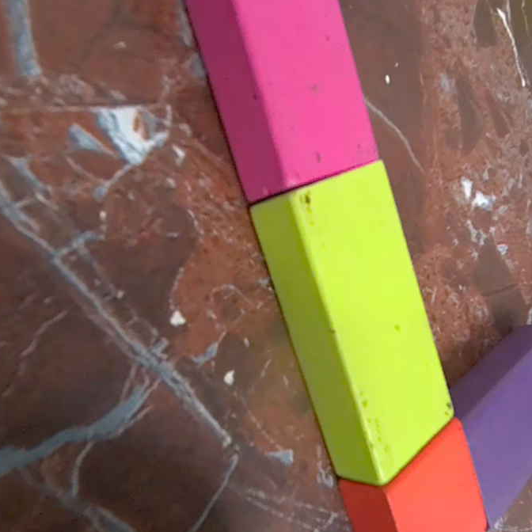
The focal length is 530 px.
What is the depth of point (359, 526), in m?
0.12
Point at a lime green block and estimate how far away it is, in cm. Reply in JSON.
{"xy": [329, 228], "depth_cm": 10.5}
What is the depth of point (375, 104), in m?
0.14
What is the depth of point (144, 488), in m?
0.09
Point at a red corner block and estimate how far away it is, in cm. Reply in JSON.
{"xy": [419, 518], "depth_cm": 11.7}
